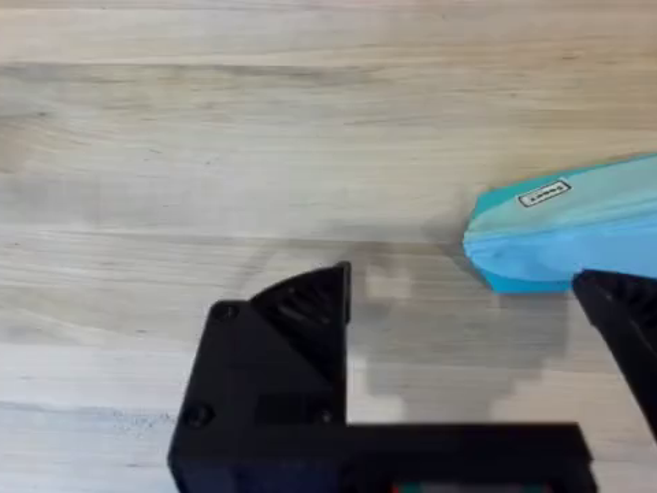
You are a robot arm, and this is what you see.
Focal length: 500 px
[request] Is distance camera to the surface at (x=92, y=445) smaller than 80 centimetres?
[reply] yes
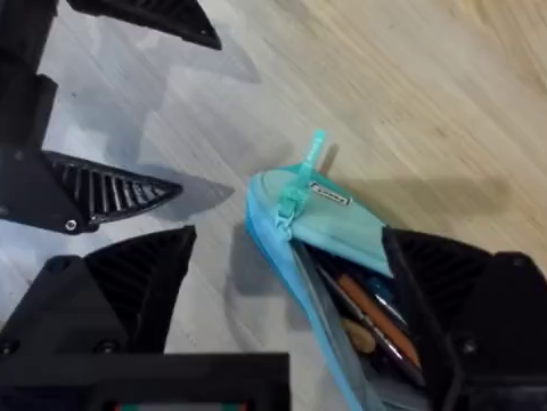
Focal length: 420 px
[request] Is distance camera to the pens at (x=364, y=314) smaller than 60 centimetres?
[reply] yes
